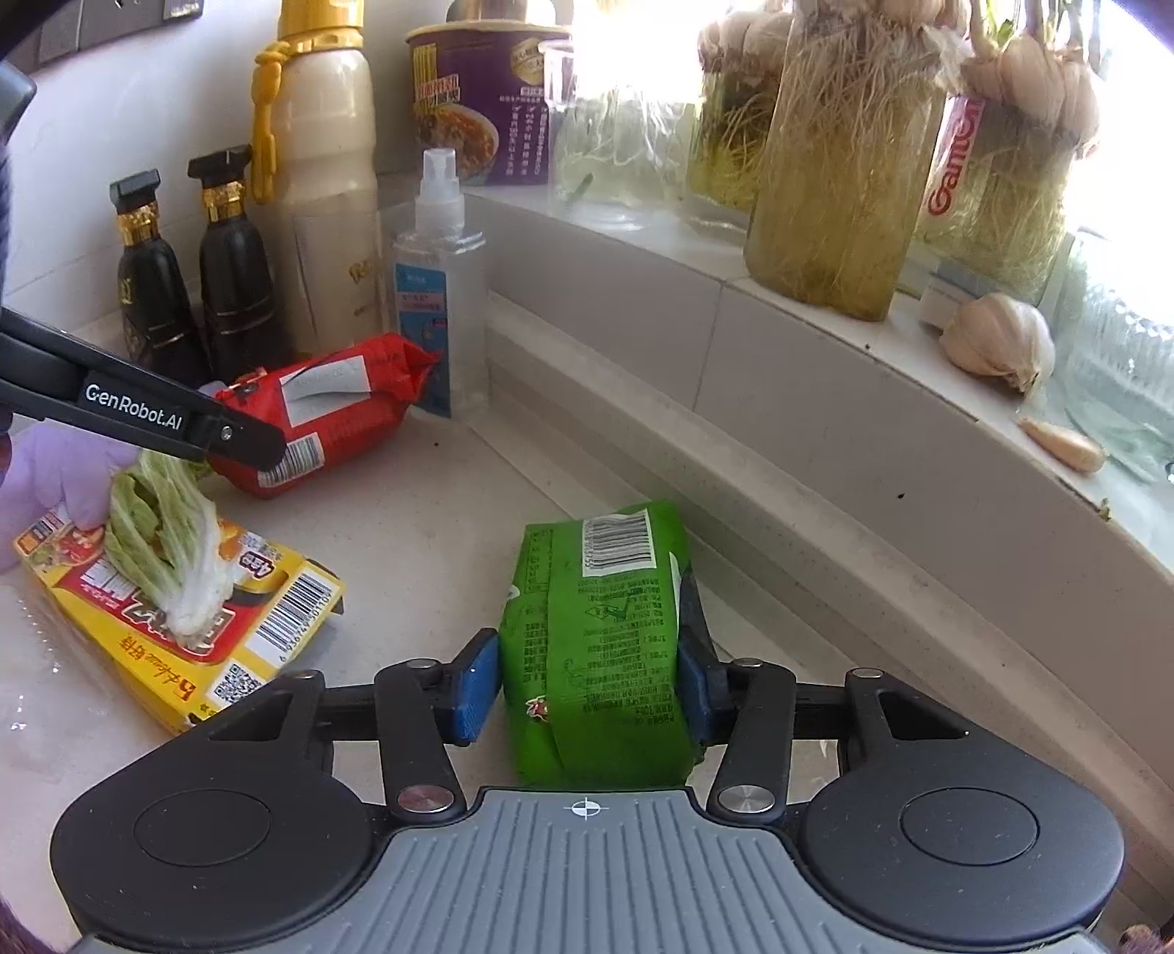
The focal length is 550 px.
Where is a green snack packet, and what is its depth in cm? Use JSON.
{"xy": [588, 621], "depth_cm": 13.1}
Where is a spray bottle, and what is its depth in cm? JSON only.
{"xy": [442, 299], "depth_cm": 22.8}
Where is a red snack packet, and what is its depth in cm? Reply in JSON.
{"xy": [336, 405], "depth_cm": 21.0}
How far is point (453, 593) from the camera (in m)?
0.20
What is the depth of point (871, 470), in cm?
15.5
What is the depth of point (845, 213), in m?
0.14
